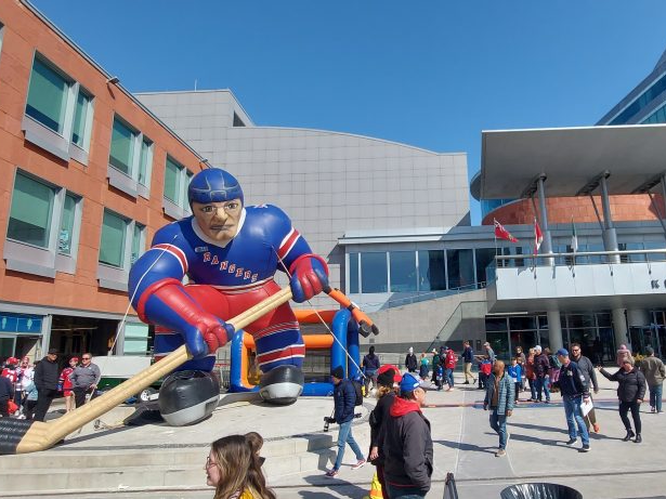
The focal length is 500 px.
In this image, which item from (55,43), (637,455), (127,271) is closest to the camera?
(637,455)

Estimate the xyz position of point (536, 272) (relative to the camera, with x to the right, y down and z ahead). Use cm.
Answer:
(936, 104, 2205)

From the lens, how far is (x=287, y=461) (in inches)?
315

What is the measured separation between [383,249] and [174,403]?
23.5 metres

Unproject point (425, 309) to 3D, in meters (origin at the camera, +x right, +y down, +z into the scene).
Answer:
(4.93, 3.14, 26.15)

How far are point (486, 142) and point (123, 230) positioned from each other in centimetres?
1650

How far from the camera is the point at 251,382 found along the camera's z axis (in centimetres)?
1654

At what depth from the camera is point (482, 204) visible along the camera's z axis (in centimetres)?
5084

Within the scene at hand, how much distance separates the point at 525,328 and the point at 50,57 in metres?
24.6

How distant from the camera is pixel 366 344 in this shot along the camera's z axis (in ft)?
91.8

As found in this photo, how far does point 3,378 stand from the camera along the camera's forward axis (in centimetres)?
1038

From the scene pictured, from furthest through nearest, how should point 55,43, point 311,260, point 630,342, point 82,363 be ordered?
point 630,342
point 55,43
point 82,363
point 311,260

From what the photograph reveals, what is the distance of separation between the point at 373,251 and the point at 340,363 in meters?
18.1

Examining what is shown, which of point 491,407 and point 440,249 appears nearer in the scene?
point 491,407

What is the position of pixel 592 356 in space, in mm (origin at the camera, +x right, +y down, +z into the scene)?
(13100, 5408, 23824)

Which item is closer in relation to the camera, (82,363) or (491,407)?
(491,407)

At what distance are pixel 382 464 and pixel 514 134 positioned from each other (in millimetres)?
20924

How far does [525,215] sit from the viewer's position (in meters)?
30.5

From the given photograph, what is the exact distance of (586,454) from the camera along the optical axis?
8003 millimetres

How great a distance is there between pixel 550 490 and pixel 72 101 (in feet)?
64.0

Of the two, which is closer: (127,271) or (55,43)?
(55,43)

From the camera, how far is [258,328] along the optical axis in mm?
10960

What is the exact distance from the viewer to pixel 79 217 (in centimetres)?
1891
